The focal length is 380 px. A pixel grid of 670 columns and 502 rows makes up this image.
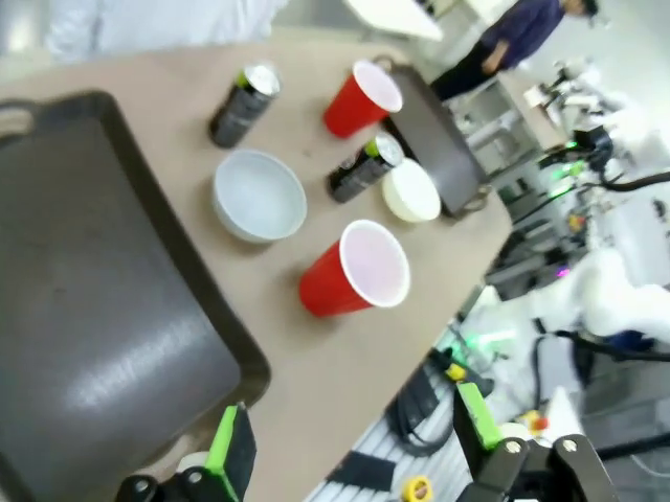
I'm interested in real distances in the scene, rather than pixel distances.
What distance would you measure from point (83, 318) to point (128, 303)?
47 millimetres

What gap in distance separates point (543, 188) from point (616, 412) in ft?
7.699

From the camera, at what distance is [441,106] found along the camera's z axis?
90.2 cm

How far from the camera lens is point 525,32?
5.298ft

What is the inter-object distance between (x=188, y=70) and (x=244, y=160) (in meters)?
0.189

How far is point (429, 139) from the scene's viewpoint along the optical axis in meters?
0.830

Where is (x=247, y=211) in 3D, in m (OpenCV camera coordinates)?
(-0.105, -0.054, 0.447)

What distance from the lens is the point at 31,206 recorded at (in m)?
0.281

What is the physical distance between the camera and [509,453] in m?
0.087

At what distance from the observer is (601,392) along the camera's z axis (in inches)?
117.86

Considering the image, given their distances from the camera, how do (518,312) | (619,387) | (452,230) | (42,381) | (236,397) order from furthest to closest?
(619,387)
(518,312)
(452,230)
(236,397)
(42,381)

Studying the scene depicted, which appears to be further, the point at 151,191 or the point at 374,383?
the point at 374,383

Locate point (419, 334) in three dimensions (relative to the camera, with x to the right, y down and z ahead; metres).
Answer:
(0.129, 0.117, 0.559)

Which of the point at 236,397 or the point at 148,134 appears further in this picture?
the point at 148,134

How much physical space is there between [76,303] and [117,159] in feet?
0.544

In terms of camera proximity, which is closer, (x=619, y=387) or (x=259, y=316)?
(x=259, y=316)

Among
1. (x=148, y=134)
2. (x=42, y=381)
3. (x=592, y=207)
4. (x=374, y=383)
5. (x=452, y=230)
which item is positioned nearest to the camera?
(x=42, y=381)

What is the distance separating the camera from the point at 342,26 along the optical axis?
2512 mm

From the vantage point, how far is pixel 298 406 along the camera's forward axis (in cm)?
39.3

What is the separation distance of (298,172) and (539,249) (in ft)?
8.003

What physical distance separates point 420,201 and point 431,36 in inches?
41.77

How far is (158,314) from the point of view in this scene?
13.14 inches

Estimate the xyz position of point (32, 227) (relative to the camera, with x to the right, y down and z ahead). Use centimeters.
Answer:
(-28.4, -2.8, 27.7)
